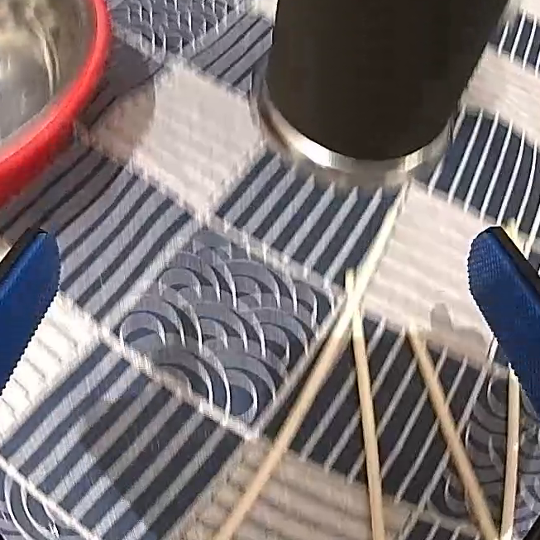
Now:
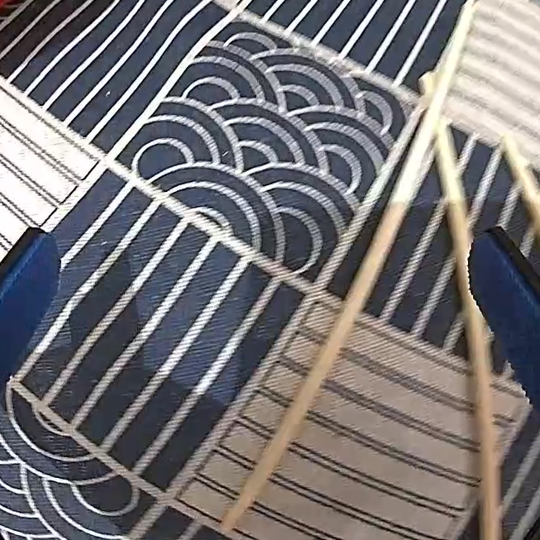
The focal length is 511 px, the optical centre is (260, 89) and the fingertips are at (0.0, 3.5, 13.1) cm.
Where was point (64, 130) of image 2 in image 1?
[66, 303]
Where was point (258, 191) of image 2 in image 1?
[212, 360]
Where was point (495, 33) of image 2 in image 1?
[414, 234]
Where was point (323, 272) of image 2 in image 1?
[258, 421]
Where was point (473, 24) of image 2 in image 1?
[395, 226]
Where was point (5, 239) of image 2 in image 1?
[21, 382]
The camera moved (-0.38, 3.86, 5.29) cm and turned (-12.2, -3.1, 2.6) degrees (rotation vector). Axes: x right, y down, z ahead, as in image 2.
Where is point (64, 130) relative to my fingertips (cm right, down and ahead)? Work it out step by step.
In image 1: (66, 303)
Lens distortion: too large to triangulate
Estimated depth ≈ 16.2 cm
Right of the camera ≈ -6.6 cm
Down from the camera ≈ 1.4 cm
From the fingertips = (right, down, depth) − fingertips = (-6.6, 1.4, 16.2) − (0.0, 3.5, 13.1) = (-6.6, -2.1, 3.1) cm
Between the fingers? no
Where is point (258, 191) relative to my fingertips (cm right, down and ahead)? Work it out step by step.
In image 1: (212, 360)
Lens distortion: too large to triangulate
Estimated depth ≈ 15.2 cm
Right of the camera = (x − centre x) × depth ÷ focal length = (258 − 260) × 15.2 ÷ 511 = -0.1 cm
Down from the camera = (y − centre y) × depth ÷ focal length = (191 − 89) × 15.2 ÷ 511 = 3.0 cm
From the fingertips = (right, down, depth) − fingertips = (-0.1, 3.0, 15.2) − (0.0, 3.5, 13.1) = (-0.1, -0.5, 2.1) cm
Between the fingers? no
